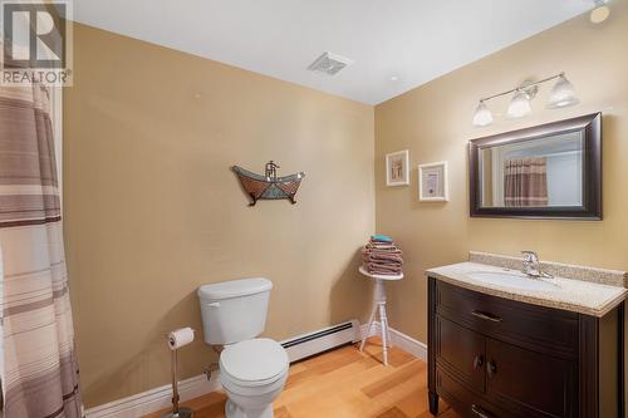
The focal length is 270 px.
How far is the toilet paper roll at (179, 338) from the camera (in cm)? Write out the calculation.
Endpoints: (167, 343), (194, 332)
Physical span ≈ 16.4 cm
Span in pixels = √((194 − 167)² + (343 − 332)²) = 29 px
Distance from the camera = focal length × physical span ÷ span in pixels = 270 × 16.4 ÷ 29 = 152.7 cm
